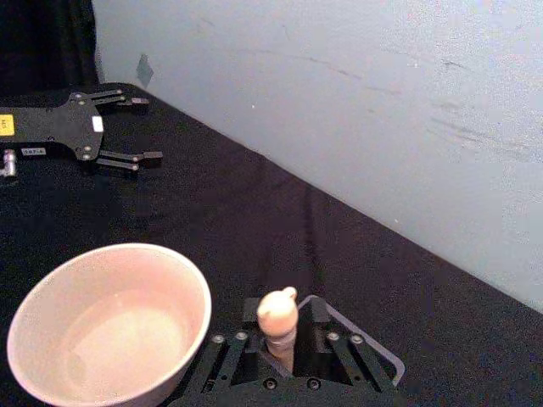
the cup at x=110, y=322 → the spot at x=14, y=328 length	7.9 centimeters
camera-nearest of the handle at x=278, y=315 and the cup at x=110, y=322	the handle
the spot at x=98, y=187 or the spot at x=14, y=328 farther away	the spot at x=98, y=187
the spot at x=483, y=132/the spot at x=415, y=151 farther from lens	the spot at x=415, y=151
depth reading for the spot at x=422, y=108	38.4 centimeters
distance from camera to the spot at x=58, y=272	25.6 centimeters
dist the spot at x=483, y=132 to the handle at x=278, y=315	33.4 centimeters
